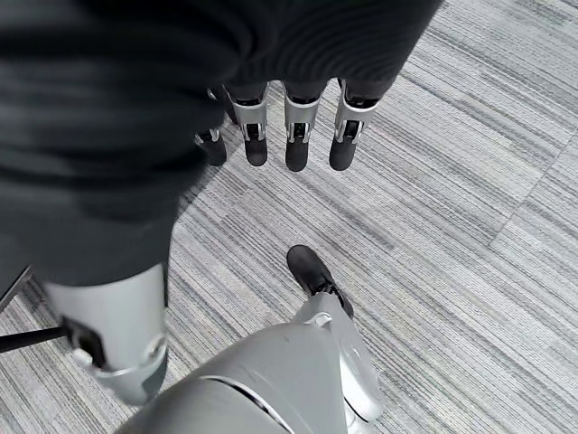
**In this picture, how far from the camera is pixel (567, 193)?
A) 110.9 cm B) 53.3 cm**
B

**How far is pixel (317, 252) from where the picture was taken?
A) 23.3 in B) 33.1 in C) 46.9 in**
A

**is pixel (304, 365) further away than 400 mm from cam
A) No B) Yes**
A

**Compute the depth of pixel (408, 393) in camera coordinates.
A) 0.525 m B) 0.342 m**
A

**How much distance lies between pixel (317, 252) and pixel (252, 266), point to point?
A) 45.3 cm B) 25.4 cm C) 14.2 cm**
C

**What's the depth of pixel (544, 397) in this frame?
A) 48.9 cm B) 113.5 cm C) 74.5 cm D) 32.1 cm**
A

